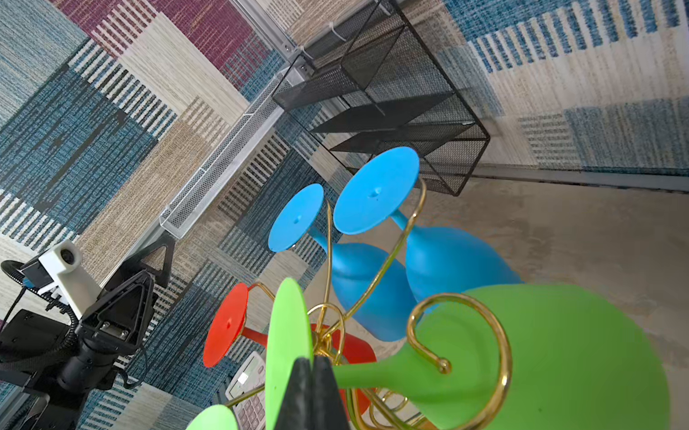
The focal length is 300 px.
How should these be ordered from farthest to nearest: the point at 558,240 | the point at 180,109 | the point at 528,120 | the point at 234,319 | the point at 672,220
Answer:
the point at 180,109 > the point at 528,120 > the point at 558,240 > the point at 672,220 > the point at 234,319

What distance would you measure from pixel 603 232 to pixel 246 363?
73.1 cm

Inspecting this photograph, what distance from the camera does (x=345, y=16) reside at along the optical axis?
504 millimetres

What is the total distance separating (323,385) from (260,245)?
0.782m

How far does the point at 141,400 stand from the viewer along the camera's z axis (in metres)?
0.733

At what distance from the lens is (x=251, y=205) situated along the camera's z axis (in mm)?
795

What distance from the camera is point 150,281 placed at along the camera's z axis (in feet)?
1.068

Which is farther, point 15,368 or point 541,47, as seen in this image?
point 541,47

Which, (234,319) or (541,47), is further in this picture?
(541,47)

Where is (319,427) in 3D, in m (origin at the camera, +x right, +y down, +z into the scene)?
(-0.006, 0.044, 0.069)

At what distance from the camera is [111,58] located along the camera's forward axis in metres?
0.585

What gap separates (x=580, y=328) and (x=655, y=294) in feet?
1.094

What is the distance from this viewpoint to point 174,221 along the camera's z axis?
61.4cm

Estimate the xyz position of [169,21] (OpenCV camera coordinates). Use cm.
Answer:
(-39.0, -40.6, 62.9)

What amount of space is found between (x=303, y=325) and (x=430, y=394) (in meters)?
0.072

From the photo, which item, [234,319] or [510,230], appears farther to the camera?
[510,230]

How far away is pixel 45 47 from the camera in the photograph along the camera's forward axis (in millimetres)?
528

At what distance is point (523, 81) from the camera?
1.576 ft

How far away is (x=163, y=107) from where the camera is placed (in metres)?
0.650

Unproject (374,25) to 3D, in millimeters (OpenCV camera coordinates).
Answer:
(43, -278, 478)

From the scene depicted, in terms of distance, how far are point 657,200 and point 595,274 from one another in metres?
0.119

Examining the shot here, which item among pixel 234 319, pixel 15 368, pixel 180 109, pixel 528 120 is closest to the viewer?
pixel 234 319

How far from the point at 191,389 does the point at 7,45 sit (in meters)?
0.827
